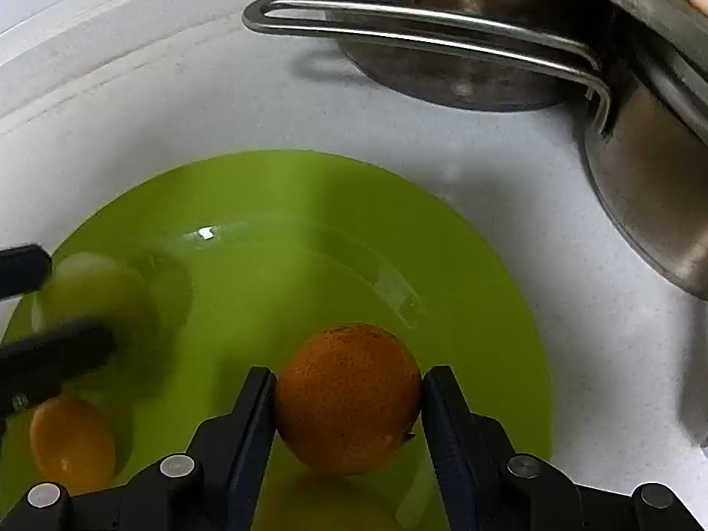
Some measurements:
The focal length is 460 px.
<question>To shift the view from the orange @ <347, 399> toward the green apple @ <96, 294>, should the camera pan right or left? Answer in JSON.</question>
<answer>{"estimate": "left"}</answer>
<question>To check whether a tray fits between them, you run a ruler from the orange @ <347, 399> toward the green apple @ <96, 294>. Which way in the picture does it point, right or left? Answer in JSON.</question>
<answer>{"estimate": "left"}</answer>
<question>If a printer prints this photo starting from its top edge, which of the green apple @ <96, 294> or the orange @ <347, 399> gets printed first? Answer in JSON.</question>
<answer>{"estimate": "the green apple"}</answer>
